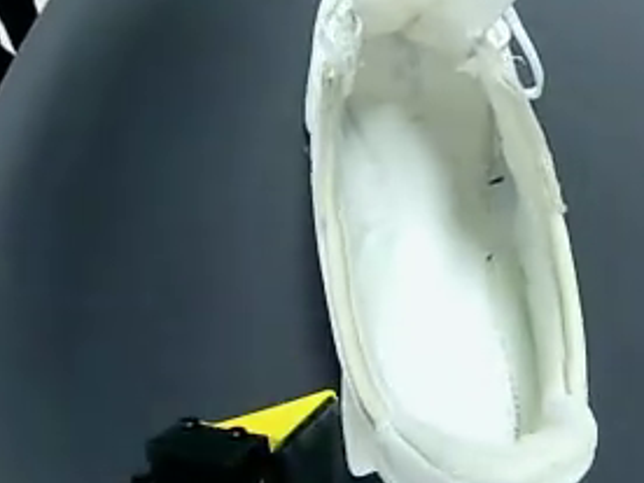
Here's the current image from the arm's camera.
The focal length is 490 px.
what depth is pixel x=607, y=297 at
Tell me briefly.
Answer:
Roughly 19.9 cm from the viewpoint.
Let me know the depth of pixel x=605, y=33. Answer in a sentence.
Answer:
The depth is 26.0 cm.
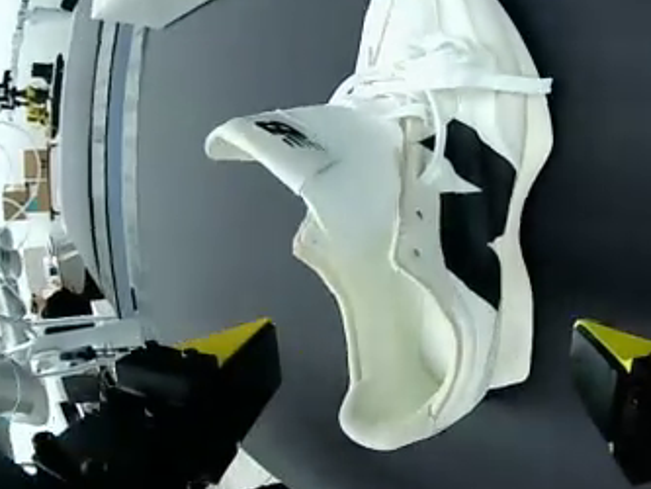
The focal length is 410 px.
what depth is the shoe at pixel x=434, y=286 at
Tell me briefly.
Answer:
Roughly 17.6 cm from the viewpoint.
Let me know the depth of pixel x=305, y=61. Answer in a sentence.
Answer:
The depth is 34.9 cm.
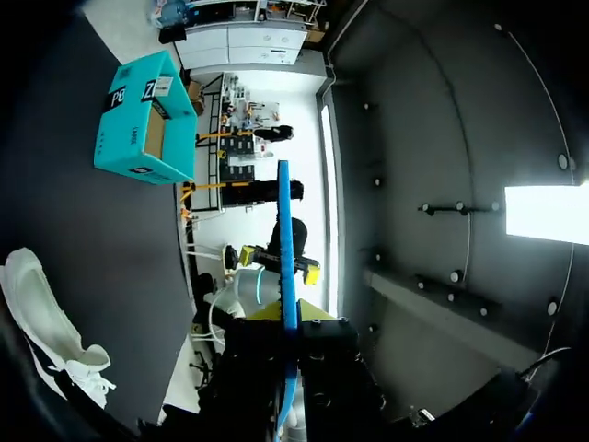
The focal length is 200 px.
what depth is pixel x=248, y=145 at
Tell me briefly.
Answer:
Roughly 264.1 cm from the viewpoint.
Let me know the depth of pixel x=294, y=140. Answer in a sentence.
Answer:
The depth is 326.6 cm.
